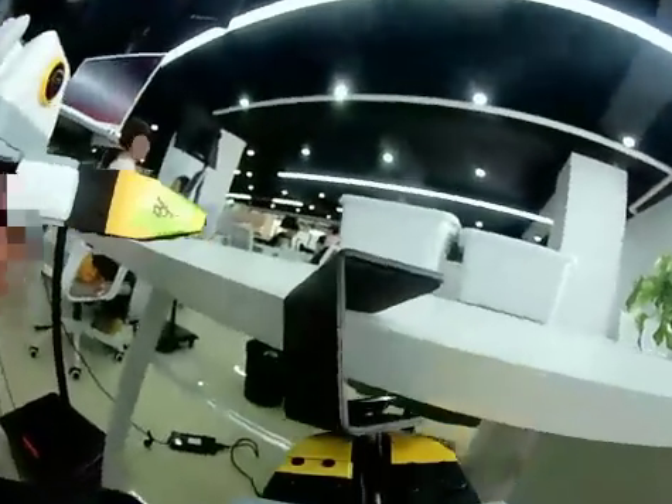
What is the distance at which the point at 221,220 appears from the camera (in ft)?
12.623

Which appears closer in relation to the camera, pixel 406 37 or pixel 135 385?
pixel 135 385

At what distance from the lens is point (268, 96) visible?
3863 millimetres

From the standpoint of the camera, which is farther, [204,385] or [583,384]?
[204,385]

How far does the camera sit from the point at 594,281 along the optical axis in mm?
2071

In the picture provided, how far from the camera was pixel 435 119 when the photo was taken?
350.8 cm

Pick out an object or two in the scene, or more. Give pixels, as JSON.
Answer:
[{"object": "black clamp", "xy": [341, 331]}]

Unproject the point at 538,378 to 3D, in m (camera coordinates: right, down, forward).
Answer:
(0.071, 0.044, 0.080)

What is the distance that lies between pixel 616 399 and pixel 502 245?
881 millimetres

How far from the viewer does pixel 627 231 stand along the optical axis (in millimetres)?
2751

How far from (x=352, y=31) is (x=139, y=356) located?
308.3 cm

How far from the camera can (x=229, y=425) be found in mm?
1089

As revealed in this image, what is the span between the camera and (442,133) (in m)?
3.732

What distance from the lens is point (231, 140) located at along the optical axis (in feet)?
15.635

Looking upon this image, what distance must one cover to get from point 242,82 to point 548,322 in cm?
436.4

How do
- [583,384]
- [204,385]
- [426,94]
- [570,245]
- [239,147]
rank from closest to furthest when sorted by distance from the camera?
[583,384] → [204,385] → [570,245] → [426,94] → [239,147]

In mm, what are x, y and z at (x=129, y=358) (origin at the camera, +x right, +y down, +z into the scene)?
(-490, 224, 538)

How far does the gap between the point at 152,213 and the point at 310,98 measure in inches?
155.11
